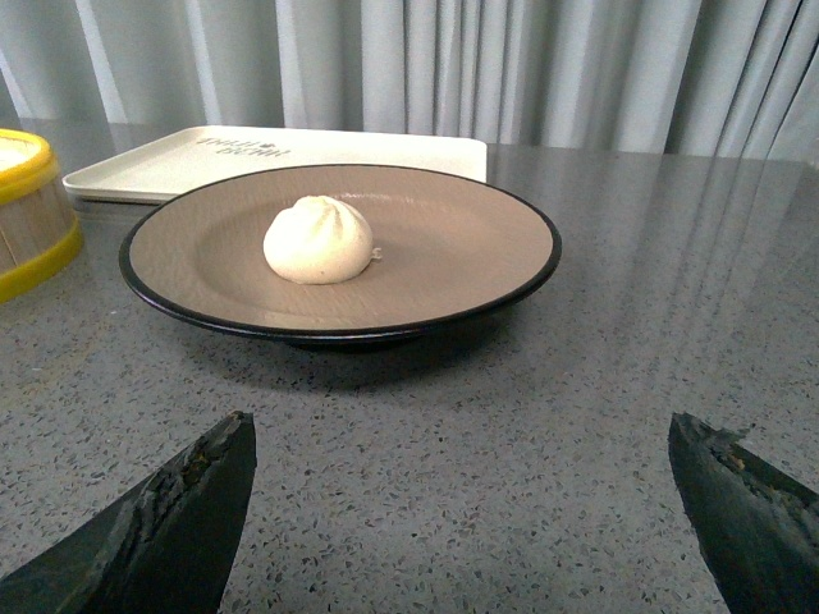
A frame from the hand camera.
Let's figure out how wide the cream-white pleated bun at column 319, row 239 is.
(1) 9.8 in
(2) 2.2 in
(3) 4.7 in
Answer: 2
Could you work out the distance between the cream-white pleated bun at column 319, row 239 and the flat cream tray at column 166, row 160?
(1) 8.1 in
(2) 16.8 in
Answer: 2
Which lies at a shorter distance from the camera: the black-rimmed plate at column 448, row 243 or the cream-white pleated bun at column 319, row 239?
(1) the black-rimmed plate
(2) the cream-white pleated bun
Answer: 2
